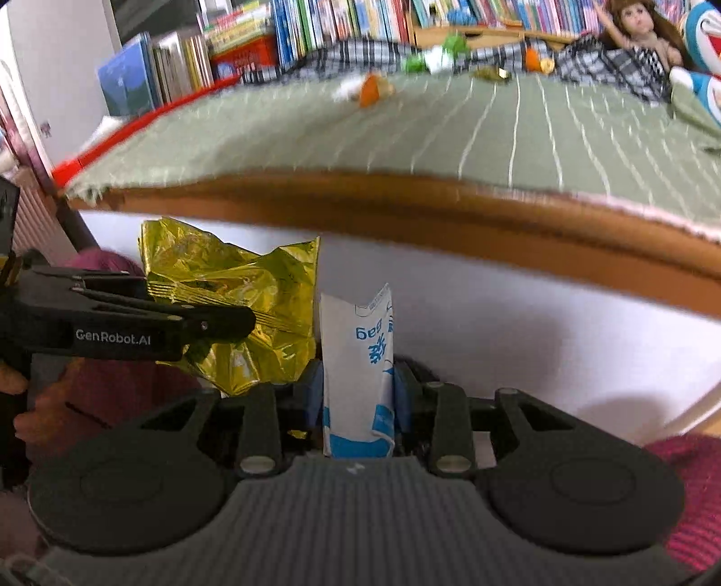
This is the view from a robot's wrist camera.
**How much more distant than the point at (88, 188) is the point at (102, 239)? Give it in inches. Roughly is fine. Number only.**
10

**the depth at the point at (488, 302)? Give it in inches. Roughly is fine. Number only.**
11

**Guess how far the point at (594, 393) is from the lens. Give it in inches. Roughly is fine. Number only.**
12

